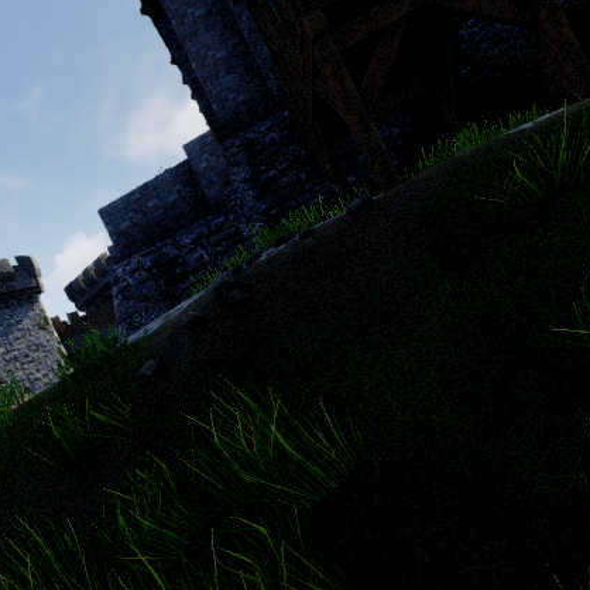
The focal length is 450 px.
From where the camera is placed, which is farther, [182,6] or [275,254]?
[182,6]

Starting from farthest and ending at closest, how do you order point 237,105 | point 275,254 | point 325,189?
1. point 237,105
2. point 325,189
3. point 275,254

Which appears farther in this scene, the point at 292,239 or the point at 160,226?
the point at 160,226

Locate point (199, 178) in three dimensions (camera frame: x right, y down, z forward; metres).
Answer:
(-2.89, -3.44, 13.54)

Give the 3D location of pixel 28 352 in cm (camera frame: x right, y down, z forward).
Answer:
(-2174, 460, 3434)

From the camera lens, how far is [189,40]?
14.8 meters

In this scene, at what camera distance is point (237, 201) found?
520 inches

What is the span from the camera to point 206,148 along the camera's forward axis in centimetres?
1356

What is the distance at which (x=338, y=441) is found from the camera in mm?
2701

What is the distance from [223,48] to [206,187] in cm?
468

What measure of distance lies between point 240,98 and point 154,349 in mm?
12017

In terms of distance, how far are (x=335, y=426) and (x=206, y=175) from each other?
11.9 metres

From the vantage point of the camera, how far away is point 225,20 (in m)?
14.8

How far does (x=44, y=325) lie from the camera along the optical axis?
3636cm

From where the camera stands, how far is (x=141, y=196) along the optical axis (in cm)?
1386

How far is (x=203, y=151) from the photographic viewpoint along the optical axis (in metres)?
13.6

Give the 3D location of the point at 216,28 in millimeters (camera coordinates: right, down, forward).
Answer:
(-2550, -8299, 14788)

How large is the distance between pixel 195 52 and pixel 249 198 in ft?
17.9

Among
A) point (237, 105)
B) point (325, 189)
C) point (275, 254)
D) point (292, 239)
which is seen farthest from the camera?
point (237, 105)

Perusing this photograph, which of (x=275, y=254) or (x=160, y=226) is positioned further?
(x=160, y=226)

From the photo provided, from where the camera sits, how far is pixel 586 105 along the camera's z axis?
4.19m

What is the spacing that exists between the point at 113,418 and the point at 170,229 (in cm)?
1047

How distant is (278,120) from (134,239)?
18.5ft
